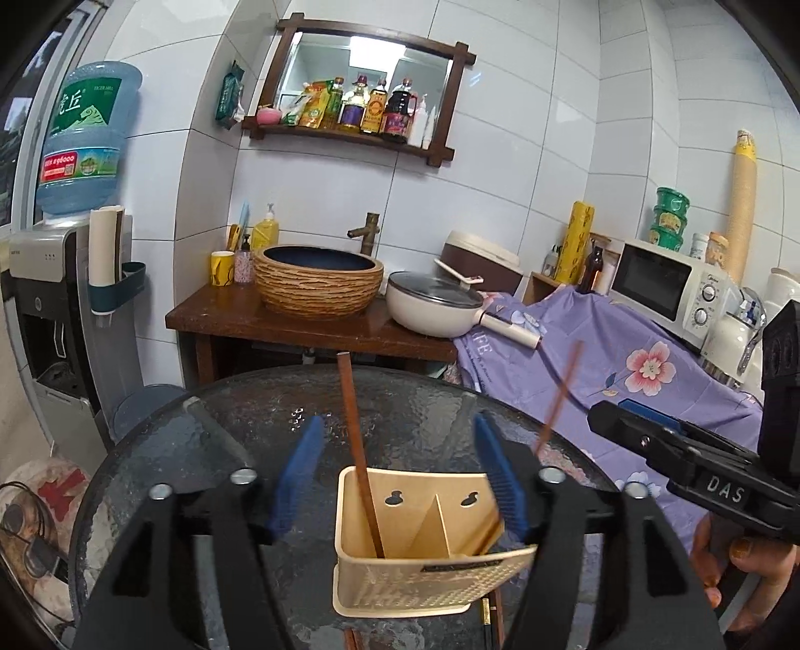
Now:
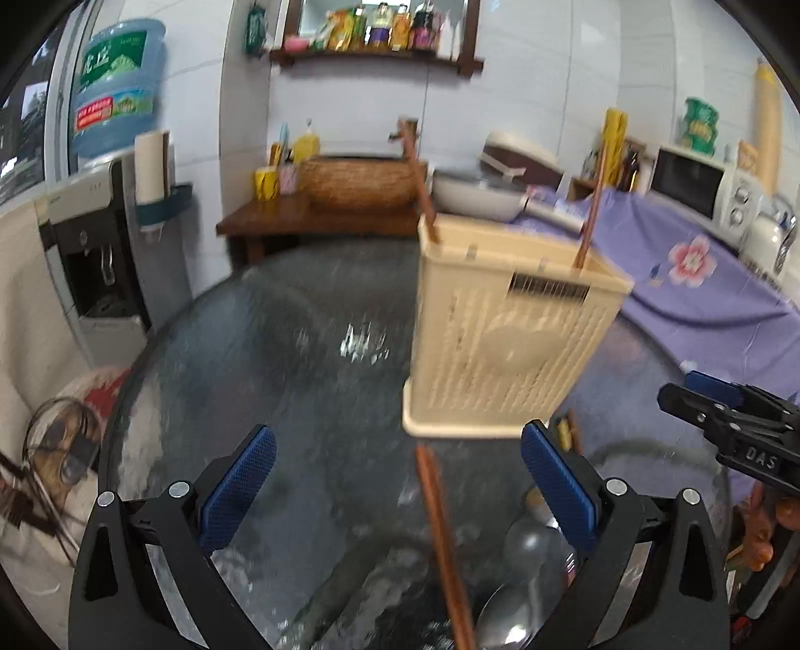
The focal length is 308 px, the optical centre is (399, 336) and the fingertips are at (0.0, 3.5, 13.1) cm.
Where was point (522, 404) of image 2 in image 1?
[443, 601]
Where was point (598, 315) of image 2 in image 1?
[513, 565]
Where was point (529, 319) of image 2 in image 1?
[443, 577]
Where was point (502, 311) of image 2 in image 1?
[416, 577]
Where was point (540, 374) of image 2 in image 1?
[458, 591]
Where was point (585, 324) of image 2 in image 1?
[501, 569]
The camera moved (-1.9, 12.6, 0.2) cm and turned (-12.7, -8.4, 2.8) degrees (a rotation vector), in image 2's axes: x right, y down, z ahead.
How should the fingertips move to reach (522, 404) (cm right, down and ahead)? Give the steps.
Same point in image 1: (443, 601)
Lens distortion: too large to triangulate
Depth by eye ≈ 22.4 cm
Right of the camera ≈ 9.6 cm
Down from the camera ≈ 5.4 cm
From the fingertips = (right, down, depth) - fingertips = (9.6, 5.4, 22.4) - (0.0, 3.5, 13.1) = (9.6, 1.9, 9.3) cm
Would the fingertips close on that exact spot? no
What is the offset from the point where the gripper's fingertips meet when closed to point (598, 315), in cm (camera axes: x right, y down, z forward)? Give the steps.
Same point in image 1: (513, 565)
Lens distortion: too large to triangulate
Depth by eye ≈ 16.7 cm
Right of the camera ≈ 12.8 cm
Down from the camera ≈ -1.3 cm
From the fingertips = (right, down, depth) - fingertips = (12.8, -1.3, 16.7) - (0.0, 3.5, 13.1) = (12.8, -4.8, 3.6) cm
Would the fingertips close on that exact spot? no
